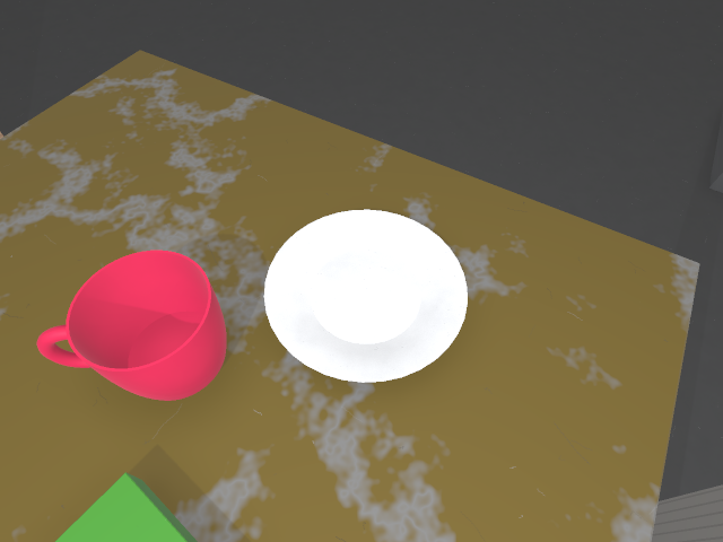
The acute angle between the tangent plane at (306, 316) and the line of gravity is 65 deg.
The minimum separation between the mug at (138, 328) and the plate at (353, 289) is 1.3 in.
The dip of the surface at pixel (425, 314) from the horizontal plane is 25 deg.
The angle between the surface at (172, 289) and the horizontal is 83 deg.
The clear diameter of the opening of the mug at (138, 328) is 3.4 in.
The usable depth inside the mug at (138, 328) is 2.8 in.
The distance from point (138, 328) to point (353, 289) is 6.8 in.
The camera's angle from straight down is 34 deg.
